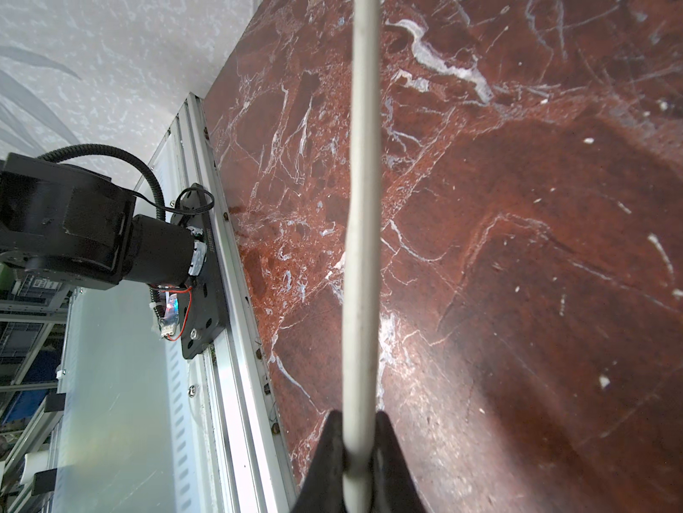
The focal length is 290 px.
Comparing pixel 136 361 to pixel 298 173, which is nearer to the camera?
pixel 298 173

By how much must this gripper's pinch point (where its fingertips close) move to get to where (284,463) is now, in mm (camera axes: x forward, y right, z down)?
(112, -46, 86)

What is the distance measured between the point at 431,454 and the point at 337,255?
125mm

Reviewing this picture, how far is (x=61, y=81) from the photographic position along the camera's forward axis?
17.32 inches

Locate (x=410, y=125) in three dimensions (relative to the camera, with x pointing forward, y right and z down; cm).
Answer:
(19.5, 4.7, -8.3)

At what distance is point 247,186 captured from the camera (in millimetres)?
315

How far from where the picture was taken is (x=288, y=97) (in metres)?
0.301

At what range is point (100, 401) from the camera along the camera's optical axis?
0.443 m

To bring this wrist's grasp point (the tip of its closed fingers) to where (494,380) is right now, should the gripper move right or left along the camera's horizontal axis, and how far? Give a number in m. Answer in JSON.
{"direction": "right", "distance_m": 0.066}

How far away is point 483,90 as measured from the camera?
0.546 ft

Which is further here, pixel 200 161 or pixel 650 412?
pixel 200 161

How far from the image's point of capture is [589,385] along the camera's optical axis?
11.0cm

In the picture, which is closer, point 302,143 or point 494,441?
point 494,441

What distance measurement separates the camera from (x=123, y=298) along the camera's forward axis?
1.572ft

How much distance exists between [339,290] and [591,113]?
162 mm

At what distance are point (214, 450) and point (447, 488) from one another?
200mm

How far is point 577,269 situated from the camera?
120 millimetres

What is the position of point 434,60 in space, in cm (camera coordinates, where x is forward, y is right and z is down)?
(19.4, 6.3, -12.4)

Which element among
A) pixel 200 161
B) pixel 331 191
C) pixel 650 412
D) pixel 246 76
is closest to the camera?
pixel 650 412

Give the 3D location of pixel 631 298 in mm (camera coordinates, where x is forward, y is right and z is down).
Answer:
(108, 114, 15)

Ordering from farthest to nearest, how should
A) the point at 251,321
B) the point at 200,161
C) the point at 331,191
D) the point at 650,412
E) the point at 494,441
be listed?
the point at 200,161, the point at 251,321, the point at 331,191, the point at 494,441, the point at 650,412

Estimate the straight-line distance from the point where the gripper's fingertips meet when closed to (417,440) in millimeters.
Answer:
73

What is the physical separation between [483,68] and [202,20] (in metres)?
0.461

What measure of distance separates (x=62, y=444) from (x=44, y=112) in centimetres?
50.5

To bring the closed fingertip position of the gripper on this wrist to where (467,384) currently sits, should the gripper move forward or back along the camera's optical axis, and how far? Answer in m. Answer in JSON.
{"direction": "forward", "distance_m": 0.043}

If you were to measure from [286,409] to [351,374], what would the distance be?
16.0cm

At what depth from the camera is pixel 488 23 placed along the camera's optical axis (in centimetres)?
17.4
